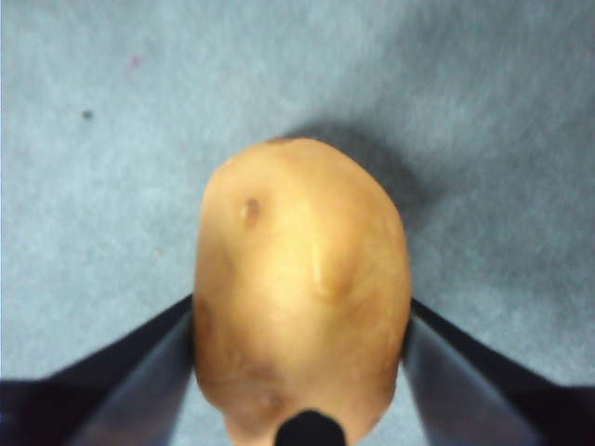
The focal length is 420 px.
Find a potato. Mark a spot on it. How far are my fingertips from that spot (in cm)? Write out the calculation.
Where the fingertips would meet: pixel (304, 302), depth ≈ 13.4 cm
Potato: pixel (302, 288), depth ≈ 8.6 cm
Forward = object depth - fingertip depth = 8.6 - 13.4 = -4.8 cm
Right of the fingertips ≈ 0.0 cm
Down from the fingertips ≈ -1.2 cm
Total distance = √(forward² + right² + down²) = √((-4.8)² + 0.0² + (-1.2)²) = 4.9 cm
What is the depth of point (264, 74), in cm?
13.6
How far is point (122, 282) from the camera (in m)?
0.16
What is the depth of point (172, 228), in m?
0.15
